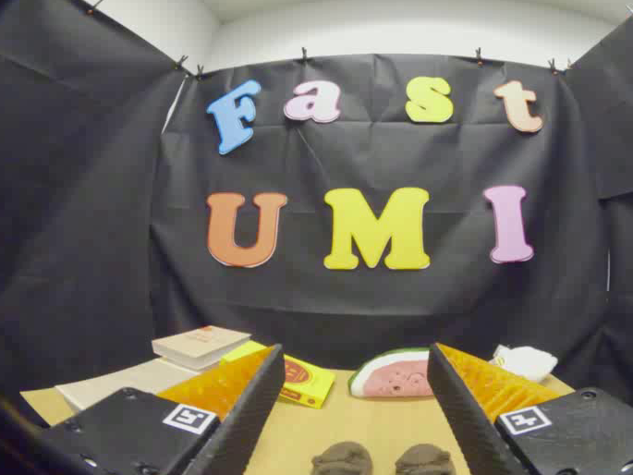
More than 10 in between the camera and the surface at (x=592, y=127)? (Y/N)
Y.
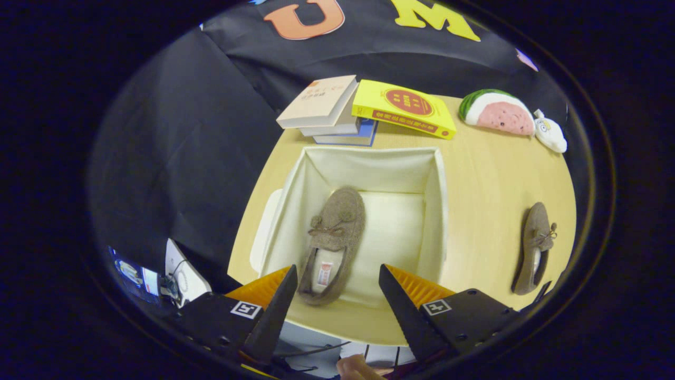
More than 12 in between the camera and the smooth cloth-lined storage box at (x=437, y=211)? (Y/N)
N.
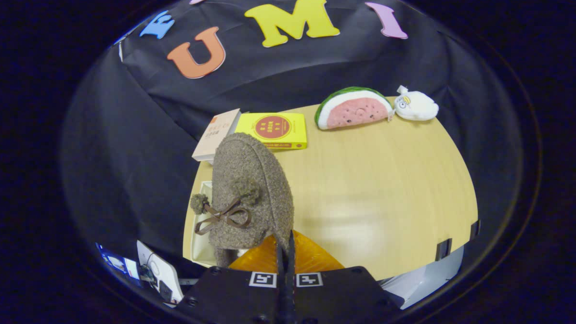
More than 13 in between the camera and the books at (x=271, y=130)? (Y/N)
Y.
